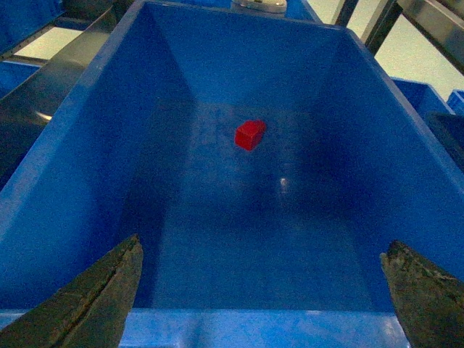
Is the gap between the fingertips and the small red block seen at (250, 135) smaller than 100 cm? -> yes
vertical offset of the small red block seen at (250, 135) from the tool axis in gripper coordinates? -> down by 10.6 cm
